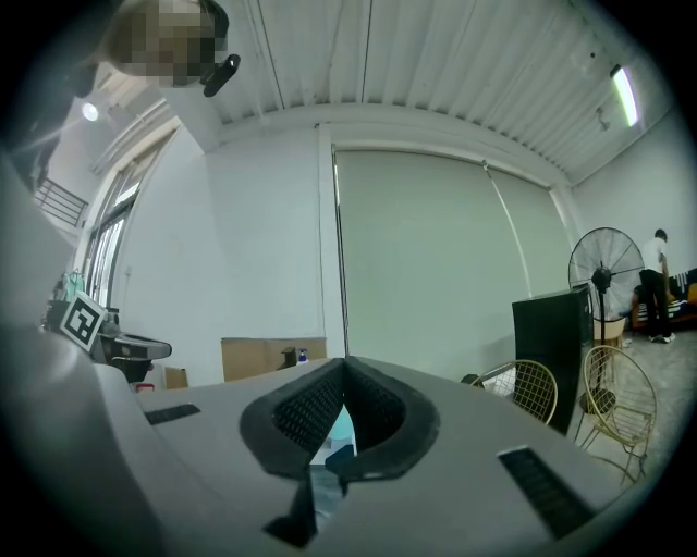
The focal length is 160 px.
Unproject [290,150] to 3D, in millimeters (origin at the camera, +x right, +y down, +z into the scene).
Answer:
(-456, -1010, 1112)

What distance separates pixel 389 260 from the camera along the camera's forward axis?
1.09 meters

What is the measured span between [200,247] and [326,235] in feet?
2.91

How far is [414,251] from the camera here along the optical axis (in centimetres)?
111.3

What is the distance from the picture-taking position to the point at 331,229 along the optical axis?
0.92 m

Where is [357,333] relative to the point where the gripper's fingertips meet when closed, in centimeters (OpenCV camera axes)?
(7.6, 31.0, 88.4)

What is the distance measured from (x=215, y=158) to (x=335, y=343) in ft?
6.27

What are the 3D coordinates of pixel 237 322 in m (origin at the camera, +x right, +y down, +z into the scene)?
(-0.609, 0.267, 0.810)

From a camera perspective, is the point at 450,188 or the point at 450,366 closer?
the point at 450,366

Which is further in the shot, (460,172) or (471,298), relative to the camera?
(460,172)

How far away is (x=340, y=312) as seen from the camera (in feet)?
2.66

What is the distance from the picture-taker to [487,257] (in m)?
1.13

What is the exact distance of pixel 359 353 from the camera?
966 millimetres

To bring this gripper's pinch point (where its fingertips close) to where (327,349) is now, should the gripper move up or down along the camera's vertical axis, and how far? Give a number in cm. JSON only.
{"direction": "down", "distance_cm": 31.4}

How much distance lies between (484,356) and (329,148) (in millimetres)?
1969

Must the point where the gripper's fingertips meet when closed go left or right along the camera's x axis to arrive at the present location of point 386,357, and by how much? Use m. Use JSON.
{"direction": "right", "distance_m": 0.256}

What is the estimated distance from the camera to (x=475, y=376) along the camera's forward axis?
0.79 metres

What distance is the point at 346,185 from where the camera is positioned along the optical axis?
4.027 ft

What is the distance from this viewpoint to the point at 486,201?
1.26 meters

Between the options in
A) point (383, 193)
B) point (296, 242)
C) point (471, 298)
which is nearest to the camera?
point (296, 242)

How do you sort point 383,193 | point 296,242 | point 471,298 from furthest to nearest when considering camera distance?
1. point 383,193
2. point 471,298
3. point 296,242

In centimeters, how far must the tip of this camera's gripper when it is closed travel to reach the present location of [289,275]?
83.3

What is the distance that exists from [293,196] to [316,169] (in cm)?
28.5

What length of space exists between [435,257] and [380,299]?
0.52 m

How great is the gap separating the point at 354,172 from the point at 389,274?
91.3 cm

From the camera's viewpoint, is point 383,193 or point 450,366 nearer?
point 450,366

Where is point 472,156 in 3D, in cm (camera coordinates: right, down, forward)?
(138.1, -131.3, 131.7)
